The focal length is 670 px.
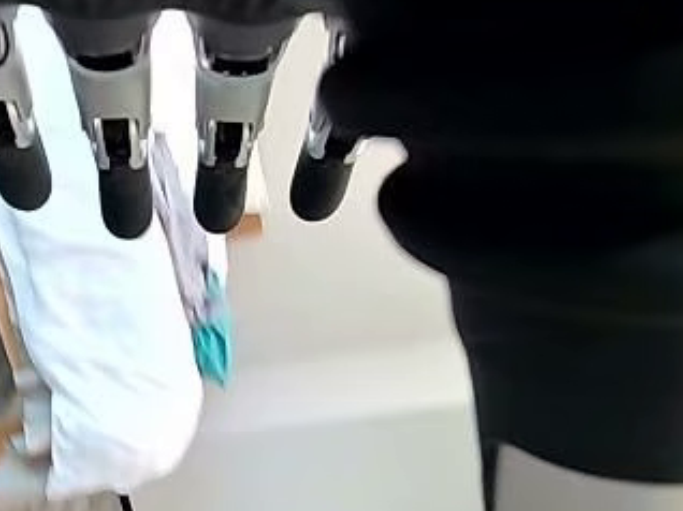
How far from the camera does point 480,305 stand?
0.085 metres

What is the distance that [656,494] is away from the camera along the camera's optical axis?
0.087 m

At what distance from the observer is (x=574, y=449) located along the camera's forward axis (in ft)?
0.289

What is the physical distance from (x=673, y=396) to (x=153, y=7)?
77 millimetres

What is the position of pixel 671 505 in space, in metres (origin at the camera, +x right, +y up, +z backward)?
(0.040, -0.031, -0.087)

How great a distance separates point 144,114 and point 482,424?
0.100m

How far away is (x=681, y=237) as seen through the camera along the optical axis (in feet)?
0.232

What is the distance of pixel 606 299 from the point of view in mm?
74

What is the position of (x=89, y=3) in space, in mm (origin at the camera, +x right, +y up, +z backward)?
(-32, 32, -87)

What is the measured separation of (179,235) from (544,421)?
109.3cm

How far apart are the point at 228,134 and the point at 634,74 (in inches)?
4.49

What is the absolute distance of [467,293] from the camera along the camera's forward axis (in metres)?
0.086

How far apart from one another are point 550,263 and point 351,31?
0.032m

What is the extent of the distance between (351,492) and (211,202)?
7.796 feet

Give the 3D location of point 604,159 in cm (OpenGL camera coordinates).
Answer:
(2.3, 0.8, -6.9)

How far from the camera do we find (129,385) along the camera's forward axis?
1094 millimetres

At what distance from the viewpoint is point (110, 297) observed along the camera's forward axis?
105.2cm

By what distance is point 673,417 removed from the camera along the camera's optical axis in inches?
3.20
